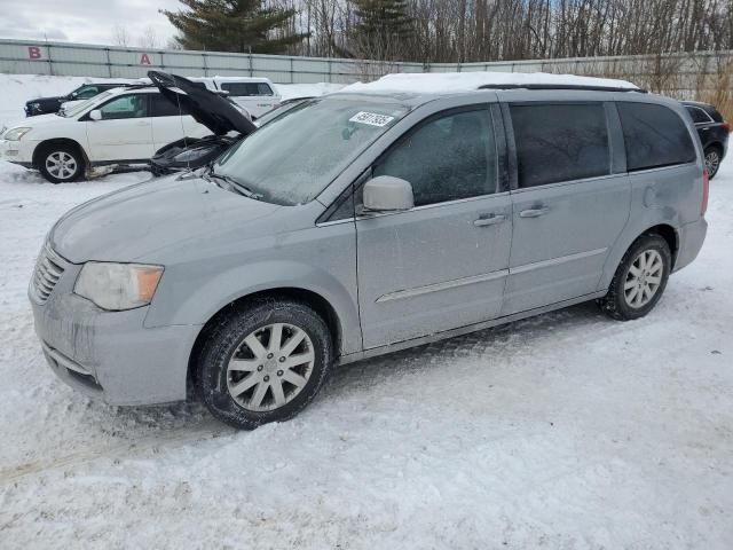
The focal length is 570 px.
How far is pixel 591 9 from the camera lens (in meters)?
40.1

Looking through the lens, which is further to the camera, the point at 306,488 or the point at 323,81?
the point at 323,81

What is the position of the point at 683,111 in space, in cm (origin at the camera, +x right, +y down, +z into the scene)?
(249, -128, 451)

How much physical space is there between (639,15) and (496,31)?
11713 mm

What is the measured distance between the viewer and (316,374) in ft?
10.1

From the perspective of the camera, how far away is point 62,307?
2.72m

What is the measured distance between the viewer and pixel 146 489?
100 inches

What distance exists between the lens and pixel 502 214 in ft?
11.3

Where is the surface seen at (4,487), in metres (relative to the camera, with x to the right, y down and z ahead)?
(-1.60, 0.94, 2.54)

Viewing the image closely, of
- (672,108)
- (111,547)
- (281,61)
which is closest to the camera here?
(111,547)

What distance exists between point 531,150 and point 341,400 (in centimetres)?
194

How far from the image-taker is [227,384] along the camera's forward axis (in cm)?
285

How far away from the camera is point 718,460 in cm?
284

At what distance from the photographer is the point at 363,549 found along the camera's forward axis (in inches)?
88.6

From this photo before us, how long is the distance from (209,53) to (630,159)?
103 ft

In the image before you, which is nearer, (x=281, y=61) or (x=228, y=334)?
(x=228, y=334)

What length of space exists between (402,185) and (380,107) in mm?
763

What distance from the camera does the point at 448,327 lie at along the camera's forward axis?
3.52 metres

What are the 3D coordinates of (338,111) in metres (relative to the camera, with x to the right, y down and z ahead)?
(-0.18, -1.04, 3.66)

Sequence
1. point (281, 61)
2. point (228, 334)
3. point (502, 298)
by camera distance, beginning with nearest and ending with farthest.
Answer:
point (228, 334) < point (502, 298) < point (281, 61)

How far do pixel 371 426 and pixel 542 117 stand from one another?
7.30 feet

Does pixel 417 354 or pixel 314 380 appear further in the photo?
pixel 417 354

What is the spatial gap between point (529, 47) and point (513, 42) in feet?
4.22
